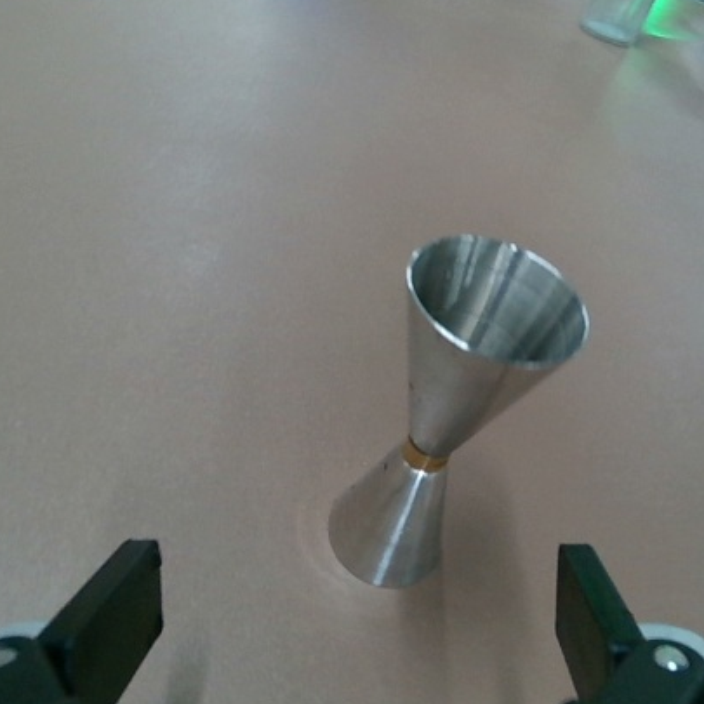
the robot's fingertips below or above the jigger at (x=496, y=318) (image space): below
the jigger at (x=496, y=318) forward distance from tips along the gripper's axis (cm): 3.1
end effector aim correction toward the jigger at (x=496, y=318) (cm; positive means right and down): 3.6, -5.5
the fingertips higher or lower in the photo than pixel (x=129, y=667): higher
